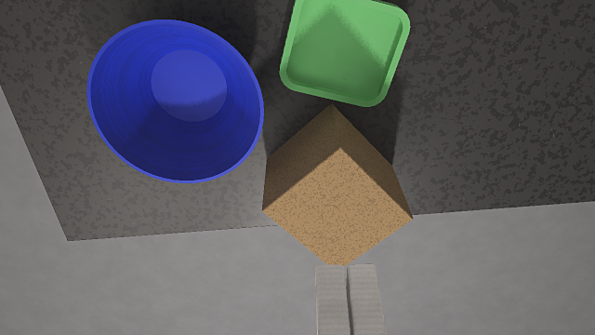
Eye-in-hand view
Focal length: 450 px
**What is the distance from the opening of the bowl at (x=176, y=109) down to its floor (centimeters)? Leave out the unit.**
5.3

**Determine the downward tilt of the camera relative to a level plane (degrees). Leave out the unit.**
60

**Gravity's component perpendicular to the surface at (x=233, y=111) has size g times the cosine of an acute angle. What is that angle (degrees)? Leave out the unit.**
54

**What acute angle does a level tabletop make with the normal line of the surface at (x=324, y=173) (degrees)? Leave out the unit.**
90

